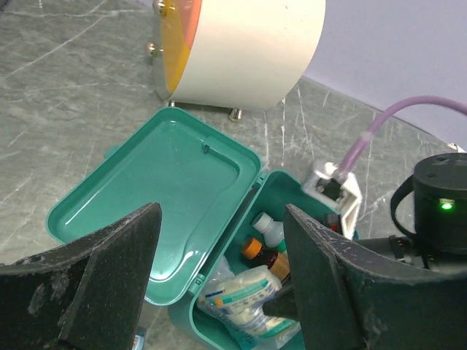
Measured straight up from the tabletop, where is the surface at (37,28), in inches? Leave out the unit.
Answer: 0.0
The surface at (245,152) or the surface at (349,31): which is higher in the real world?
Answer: surface at (349,31)
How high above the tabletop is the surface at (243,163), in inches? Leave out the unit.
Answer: 4.1
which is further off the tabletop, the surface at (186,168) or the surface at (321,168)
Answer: surface at (321,168)
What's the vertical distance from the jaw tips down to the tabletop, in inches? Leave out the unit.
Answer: 10.7
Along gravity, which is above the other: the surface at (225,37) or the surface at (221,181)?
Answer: surface at (225,37)
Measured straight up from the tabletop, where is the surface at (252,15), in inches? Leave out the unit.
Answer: 8.6
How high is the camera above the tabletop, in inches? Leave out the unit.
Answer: 15.9
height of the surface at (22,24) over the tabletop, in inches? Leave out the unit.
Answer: 0.0
